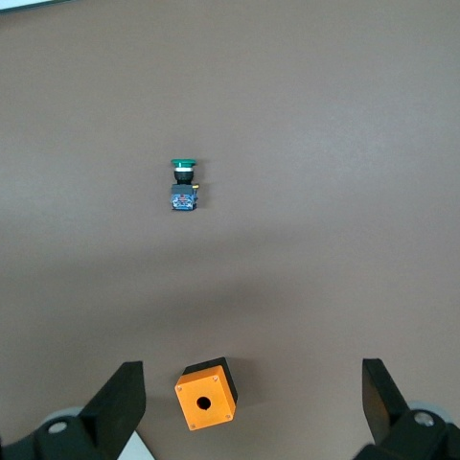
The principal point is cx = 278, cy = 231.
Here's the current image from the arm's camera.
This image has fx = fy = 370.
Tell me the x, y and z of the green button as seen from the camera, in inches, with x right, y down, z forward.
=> [-5.7, -2.8, 22.3]
